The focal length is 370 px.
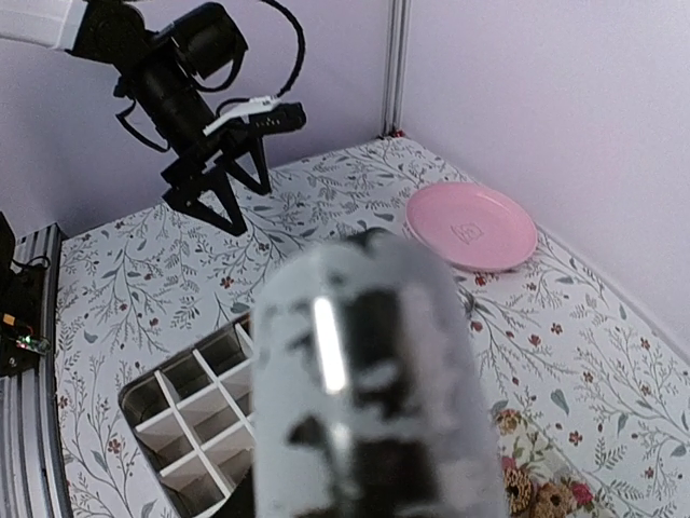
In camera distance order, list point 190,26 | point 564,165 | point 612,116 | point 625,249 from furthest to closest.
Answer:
1. point 564,165
2. point 625,249
3. point 612,116
4. point 190,26

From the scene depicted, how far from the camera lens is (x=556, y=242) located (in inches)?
20.66

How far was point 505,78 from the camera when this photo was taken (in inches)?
19.98

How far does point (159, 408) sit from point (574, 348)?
0.454 meters

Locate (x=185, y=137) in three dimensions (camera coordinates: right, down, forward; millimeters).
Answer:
(-158, -117, 326)

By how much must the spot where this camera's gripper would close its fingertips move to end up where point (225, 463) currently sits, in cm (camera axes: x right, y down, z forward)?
(-10.7, 13.0, 18.4)

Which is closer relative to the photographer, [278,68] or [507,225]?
[507,225]

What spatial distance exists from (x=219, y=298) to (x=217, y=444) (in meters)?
0.204

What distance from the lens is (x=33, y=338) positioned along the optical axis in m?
0.342

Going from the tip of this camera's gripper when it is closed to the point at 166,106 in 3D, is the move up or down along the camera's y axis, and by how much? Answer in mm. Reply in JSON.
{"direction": "up", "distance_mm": 199}

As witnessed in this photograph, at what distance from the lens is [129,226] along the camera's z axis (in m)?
0.524

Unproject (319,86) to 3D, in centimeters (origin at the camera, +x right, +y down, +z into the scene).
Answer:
(-5.2, -33.2, 66.8)

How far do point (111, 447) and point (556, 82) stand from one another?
0.709 m

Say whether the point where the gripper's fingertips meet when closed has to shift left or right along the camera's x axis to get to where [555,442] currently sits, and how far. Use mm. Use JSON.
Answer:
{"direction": "right", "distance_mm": 207}

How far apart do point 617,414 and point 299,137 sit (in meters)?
0.706

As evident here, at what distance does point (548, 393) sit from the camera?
1.093ft

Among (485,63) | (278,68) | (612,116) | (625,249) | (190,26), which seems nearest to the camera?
(190,26)

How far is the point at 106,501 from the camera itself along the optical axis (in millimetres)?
237

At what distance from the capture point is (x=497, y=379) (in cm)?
34.9

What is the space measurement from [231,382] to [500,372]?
0.271m

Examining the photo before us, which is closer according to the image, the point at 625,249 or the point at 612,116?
the point at 612,116

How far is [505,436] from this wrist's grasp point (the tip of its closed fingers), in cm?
28.2

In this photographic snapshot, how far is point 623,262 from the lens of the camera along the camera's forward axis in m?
0.433

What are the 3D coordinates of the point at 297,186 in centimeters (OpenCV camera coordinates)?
(-8.2, -11.7, 60.1)

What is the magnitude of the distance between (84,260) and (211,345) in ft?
1.036

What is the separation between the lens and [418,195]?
1.798ft

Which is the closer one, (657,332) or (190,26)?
(190,26)
